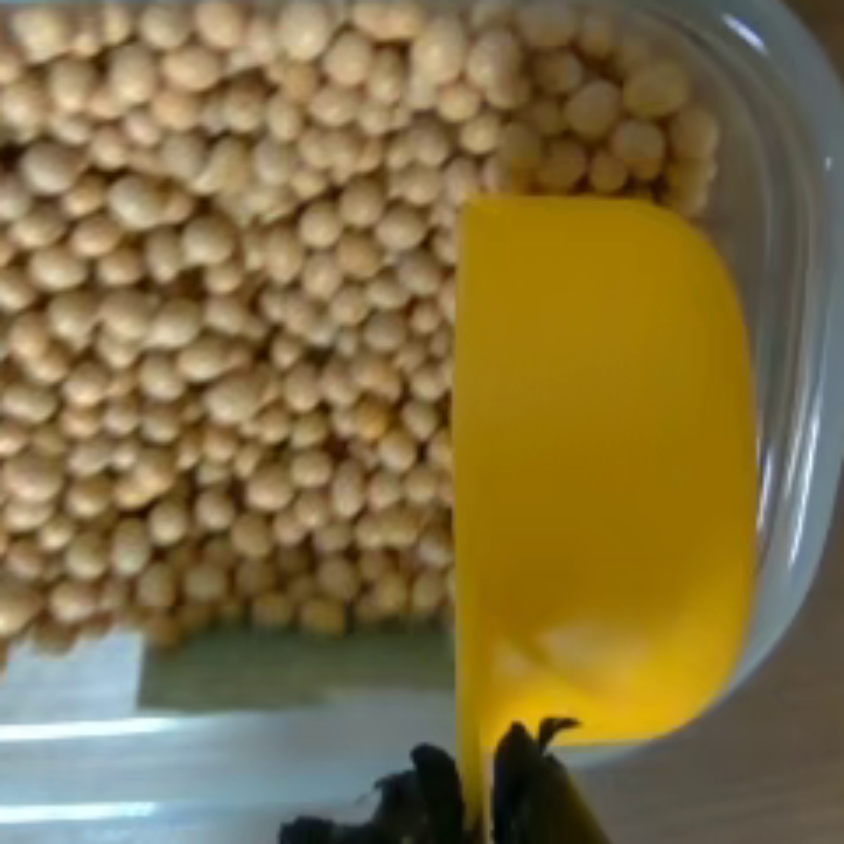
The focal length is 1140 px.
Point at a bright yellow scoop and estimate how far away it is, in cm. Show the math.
Location: (607, 457)
Endpoints: (600, 203), (608, 742)
Size in pixels = sqrt((608 - 600)**2 + (742 - 203)**2) = 539 px
Actual size ~ 5.6 cm
Depth = focal length * actual size / size in pixels = 1140 * 5.6 / 539 = 11.8 cm
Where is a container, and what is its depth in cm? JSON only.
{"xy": [264, 719], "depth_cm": 16.5}
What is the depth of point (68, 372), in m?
0.154
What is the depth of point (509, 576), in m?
0.110
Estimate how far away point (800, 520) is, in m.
0.154
